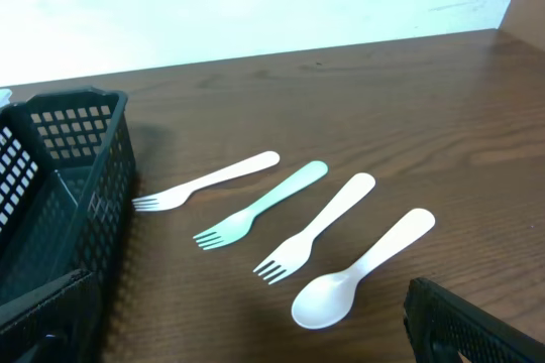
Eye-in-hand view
the white spoon left/right of gripper: Right
the white spoon observed depth: 25 cm
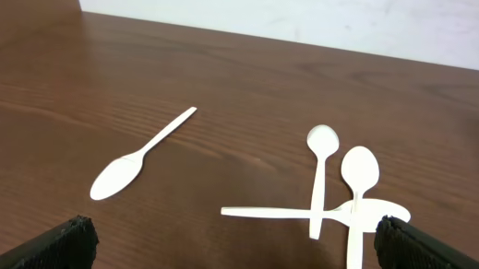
the crossed spoons left/right of gripper: Right
the lone plastic spoon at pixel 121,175 observed depth: 31 cm
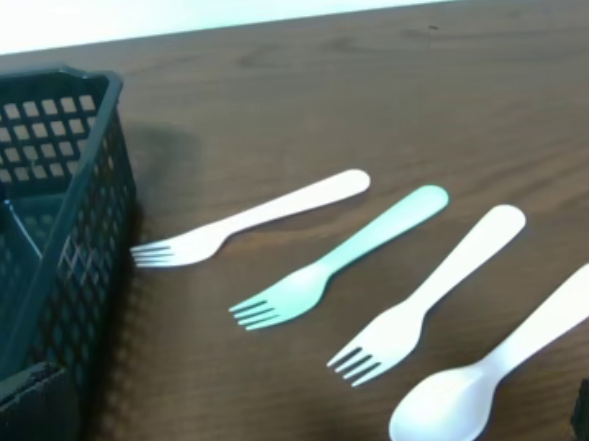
the white spoon left/right of gripper: Right
the white fork at pixel 260,220 observed depth: 34 cm
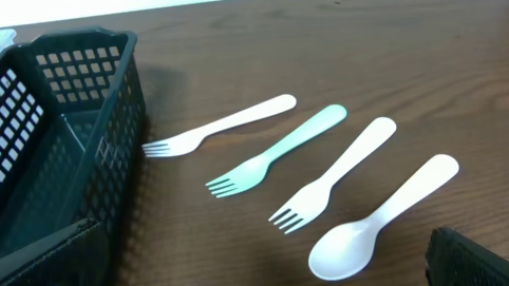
the black basket at pixel 111,111 left/right of gripper: Left
the black basket at pixel 111,111 observed depth: 25 cm
